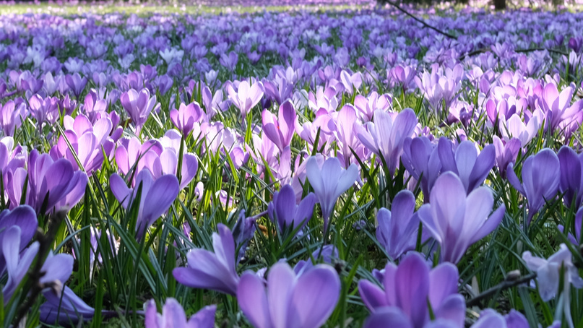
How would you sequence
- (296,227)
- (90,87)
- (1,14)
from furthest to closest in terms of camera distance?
(1,14) → (90,87) → (296,227)

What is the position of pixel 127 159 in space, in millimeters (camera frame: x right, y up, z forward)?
(-316, 11, 1763)

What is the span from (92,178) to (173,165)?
325 mm

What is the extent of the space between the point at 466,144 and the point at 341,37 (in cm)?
556

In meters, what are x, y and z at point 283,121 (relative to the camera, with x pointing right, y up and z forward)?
(-0.01, 0.09, 1.89)

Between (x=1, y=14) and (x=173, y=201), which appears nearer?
(x=173, y=201)

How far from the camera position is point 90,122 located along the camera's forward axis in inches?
83.1

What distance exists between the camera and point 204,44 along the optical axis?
597cm

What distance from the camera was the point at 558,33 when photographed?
7.12 m

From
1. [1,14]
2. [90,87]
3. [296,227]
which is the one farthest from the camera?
[1,14]

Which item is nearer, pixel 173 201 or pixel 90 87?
pixel 173 201

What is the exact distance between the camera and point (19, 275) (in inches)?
41.9

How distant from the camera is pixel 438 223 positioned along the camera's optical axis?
3.50 feet

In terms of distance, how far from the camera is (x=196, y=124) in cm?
221

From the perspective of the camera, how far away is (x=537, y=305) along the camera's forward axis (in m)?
1.15

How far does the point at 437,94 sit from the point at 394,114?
1.12 m

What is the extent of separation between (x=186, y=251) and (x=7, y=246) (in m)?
0.44

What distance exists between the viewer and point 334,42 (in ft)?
21.0

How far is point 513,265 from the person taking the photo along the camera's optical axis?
1349 mm

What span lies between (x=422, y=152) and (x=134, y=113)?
1181 mm

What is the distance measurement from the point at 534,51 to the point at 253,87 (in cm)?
305

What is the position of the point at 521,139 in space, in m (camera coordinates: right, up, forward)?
(0.48, 0.05, 1.79)
